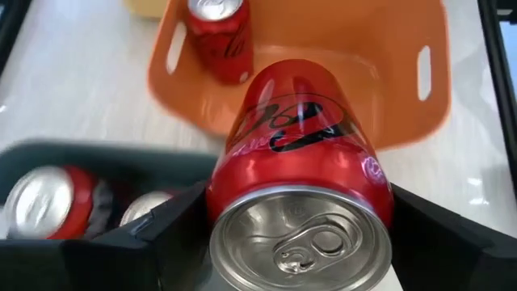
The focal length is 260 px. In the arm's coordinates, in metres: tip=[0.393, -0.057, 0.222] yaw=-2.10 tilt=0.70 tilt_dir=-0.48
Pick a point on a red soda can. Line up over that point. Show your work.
Red soda can: at (295, 138)
Spot straight below the gripper: (285, 193)
Offset right in the image ~ 0.002 m
Offset up in the image ~ 0.012 m
Image right, in the arm's axes = (cos(yaw), sin(yaw)) = (cos(-2.10), sin(-2.10)) = (-0.505, -0.863)
Image up, in the arm's axes = (-sin(yaw), cos(yaw)) = (0.863, -0.505)
Move = offset right * image right + offset up * image up = 0.002 * (-0.505, -0.863) + 0.012 * (0.863, -0.505) = (0.009, -0.008) m
Goal = tip + move = (0.393, -0.057) + (0.009, -0.008) = (0.402, -0.065) m
Distance to move = sqrt(0.009**2 + (-0.008)**2) = 0.012 m
Lined up before the move (within 0.02 m)? 0.012 < 0.02, so yes
